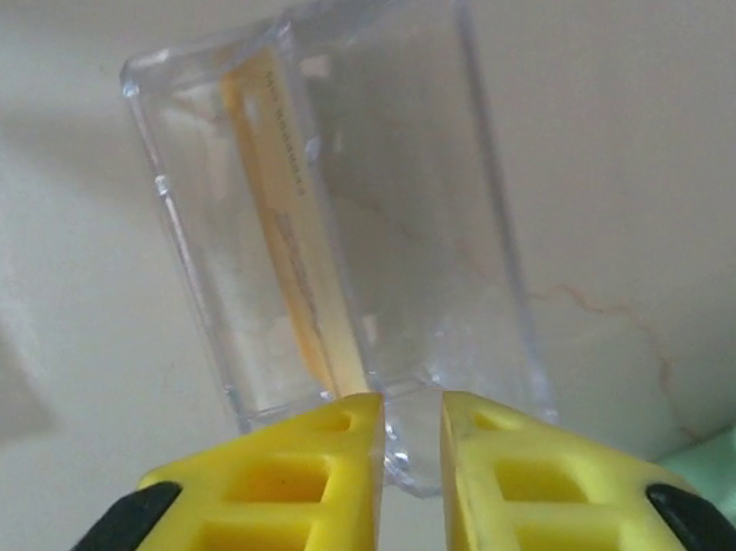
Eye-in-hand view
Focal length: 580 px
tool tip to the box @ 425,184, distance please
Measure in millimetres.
80 millimetres in a straight line.
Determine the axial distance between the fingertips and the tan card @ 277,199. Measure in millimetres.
79 millimetres forward.
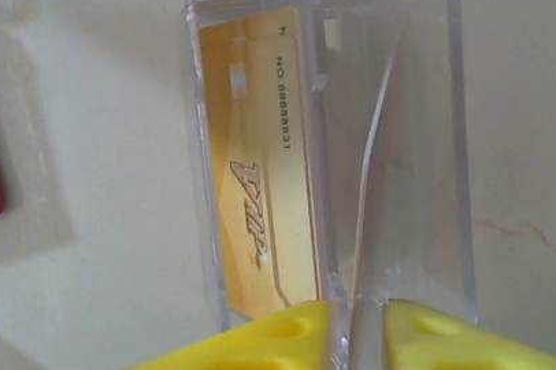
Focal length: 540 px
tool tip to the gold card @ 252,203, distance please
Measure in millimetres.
72 millimetres in a straight line.
